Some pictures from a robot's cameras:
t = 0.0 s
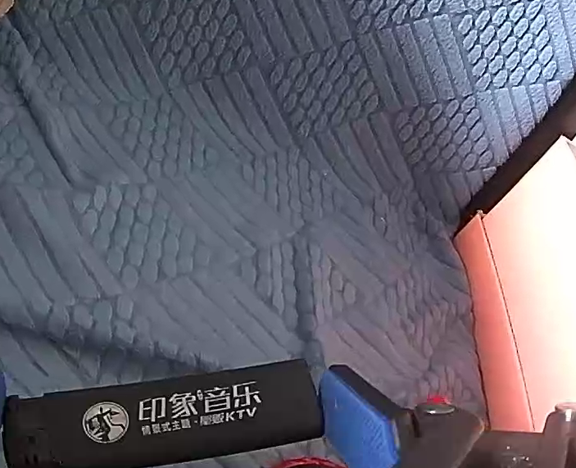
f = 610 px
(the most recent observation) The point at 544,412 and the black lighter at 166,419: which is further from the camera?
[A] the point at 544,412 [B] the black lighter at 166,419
A
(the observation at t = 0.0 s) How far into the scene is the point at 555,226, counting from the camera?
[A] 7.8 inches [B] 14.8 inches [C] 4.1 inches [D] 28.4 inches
B
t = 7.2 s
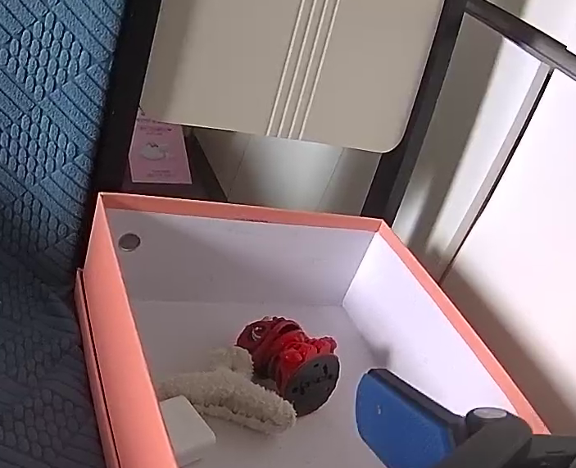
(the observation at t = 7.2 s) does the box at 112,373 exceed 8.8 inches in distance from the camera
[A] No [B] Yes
B
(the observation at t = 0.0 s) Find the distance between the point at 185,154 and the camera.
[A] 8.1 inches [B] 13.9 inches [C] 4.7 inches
B
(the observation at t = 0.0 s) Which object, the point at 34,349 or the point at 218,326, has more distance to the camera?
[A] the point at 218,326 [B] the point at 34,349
A
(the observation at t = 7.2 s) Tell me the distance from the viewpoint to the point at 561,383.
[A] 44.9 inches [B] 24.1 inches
B
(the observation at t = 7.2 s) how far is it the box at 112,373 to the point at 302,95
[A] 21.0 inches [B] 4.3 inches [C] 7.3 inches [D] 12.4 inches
D
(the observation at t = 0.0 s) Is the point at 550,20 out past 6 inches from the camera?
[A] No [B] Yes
B
